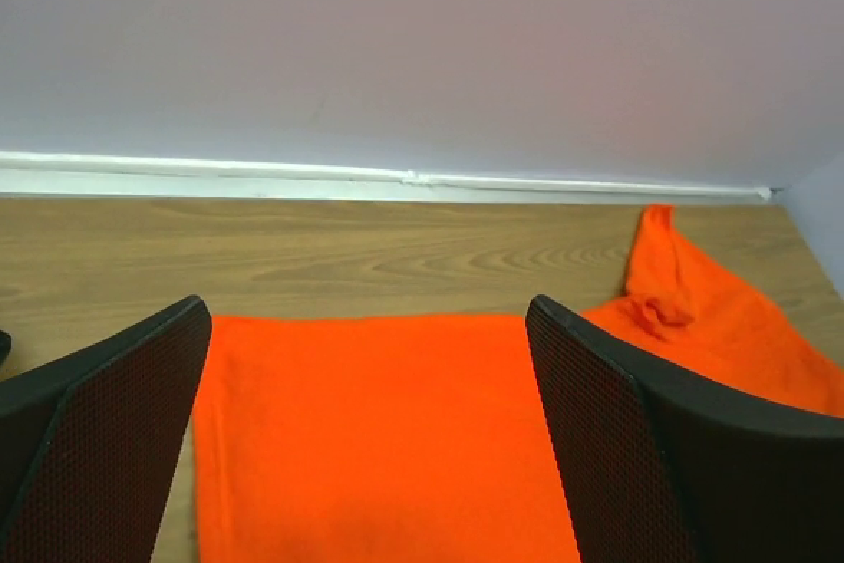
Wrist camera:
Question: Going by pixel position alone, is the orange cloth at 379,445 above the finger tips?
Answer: No.

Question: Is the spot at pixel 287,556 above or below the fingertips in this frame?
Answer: In the frame, the spot at pixel 287,556 is below the fingertips.

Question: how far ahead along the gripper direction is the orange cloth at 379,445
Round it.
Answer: 0.05 m along the approach axis.

